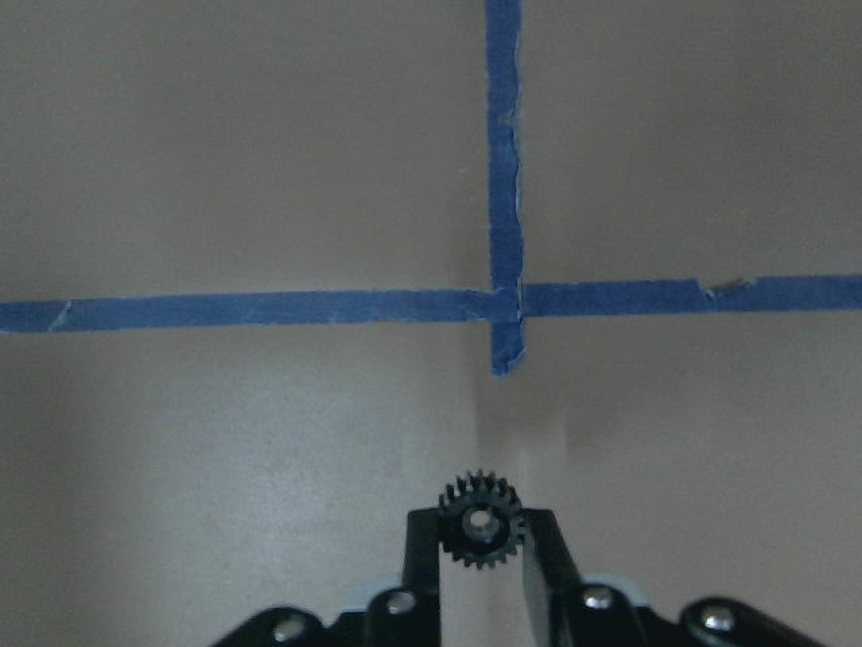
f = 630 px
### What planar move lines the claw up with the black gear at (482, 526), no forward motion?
0.0 inches to the right and 0.4 inches up

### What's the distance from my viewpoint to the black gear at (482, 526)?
6.0 inches

